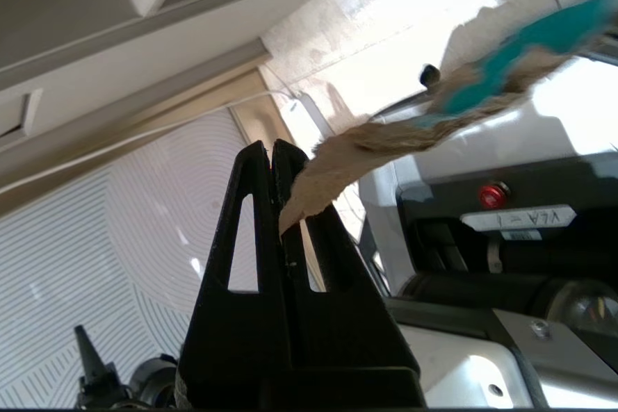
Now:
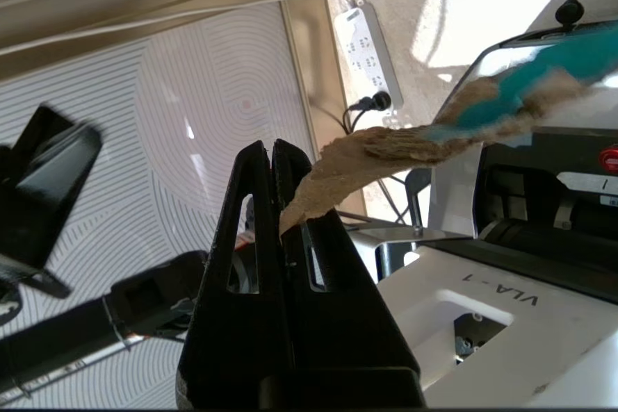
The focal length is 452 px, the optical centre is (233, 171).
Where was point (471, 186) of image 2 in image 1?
[404, 244]
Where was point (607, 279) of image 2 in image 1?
[472, 314]
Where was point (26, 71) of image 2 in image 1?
[1, 214]
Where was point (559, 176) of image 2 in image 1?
[463, 220]
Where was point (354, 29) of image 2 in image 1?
[298, 117]
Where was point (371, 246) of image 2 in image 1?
hidden
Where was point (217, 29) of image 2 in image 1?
[176, 143]
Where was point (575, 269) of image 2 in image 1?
[451, 309]
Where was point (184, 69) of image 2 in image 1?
[150, 184]
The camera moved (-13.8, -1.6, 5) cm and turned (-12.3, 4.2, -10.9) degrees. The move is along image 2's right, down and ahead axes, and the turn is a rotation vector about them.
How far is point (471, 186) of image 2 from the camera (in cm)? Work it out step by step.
Match in image 1: (404, 244)
Lens distortion: small
Without the rotation = (404, 244) rotated by (12.3, -4.2, 10.9) degrees = (357, 173)
Disparity in x = 357 - 471 = -114 px
Pixels from centre = 357 - 233 = 124 px
Depth = (focal length * move right - pixels from centre * move ahead) / disparity = (452 * (-13.8) - 124 * 5) / (-114) = (-6237.6 - 620) / (-114) = -6857.6 / (-114) = 60.2 cm
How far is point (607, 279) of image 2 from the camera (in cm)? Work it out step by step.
Match in image 1: (472, 314)
Lens distortion: small
Without the rotation = (472, 314) rotated by (12.3, -4.2, 10.9) degrees = (401, 246)
Disparity in x = 401 - 607 = -206 px
Pixels from centre = 401 - 233 = 168 px
Depth = (focal length * move right - pixels from centre * move ahead) / disparity = (452 * (-13.8) - 168 * 5) / (-206) = (-6237.6 - 840) / (-206) = -7077.6 / (-206) = 34.4 cm
